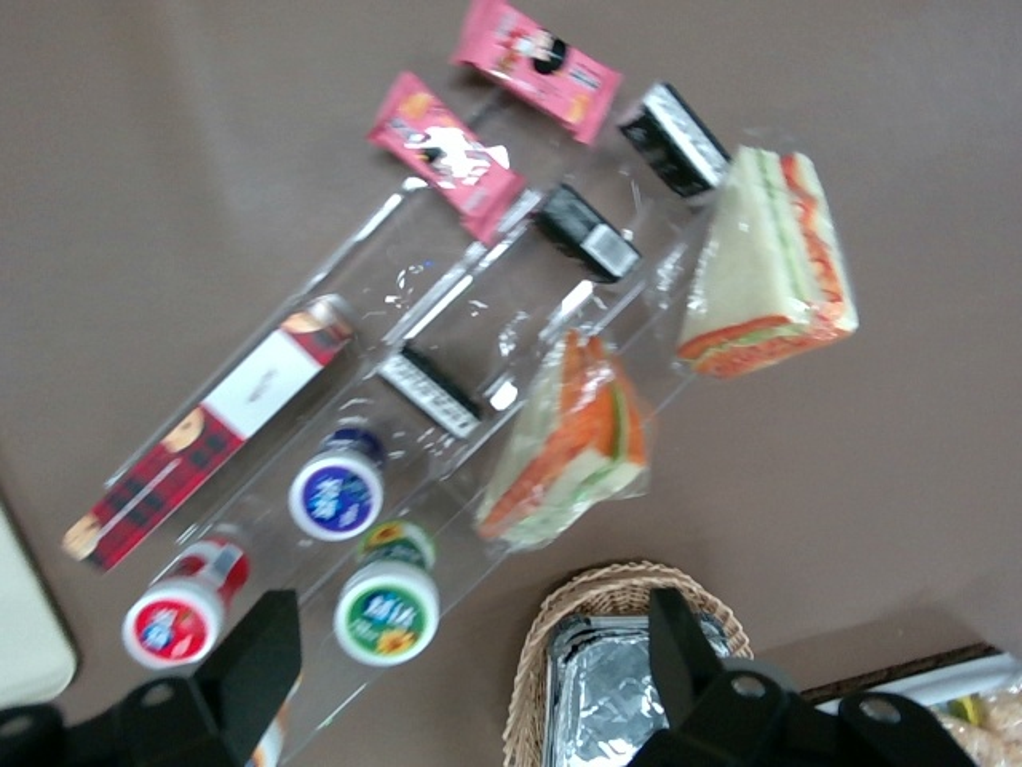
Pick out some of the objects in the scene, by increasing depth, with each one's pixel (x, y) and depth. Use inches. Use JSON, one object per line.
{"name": "wrapped sandwich", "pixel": [578, 441], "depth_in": 12.5}
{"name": "wrapped sandwich", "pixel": [770, 285], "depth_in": 12.7}
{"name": "white plastic object", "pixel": [388, 611], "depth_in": 13.3}
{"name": "white plastic object", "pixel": [336, 496], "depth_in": 15.2}
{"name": "small white bottle", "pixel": [179, 619], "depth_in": 15.2}
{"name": "white plastic object", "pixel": [176, 622], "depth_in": 15.2}
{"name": "silver foil package", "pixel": [661, 127], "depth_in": 15.6}
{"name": "silver foil package", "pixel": [566, 218], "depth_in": 15.7}
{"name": "pink snack packet", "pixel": [499, 40], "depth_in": 17.6}
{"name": "pink snack packet", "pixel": [411, 123], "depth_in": 17.8}
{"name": "silver foil package", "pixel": [602, 700], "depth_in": 20.9}
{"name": "clear plastic tray", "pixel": [489, 318], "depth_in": 21.5}
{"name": "wicker basket", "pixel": [615, 588], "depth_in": 21.8}

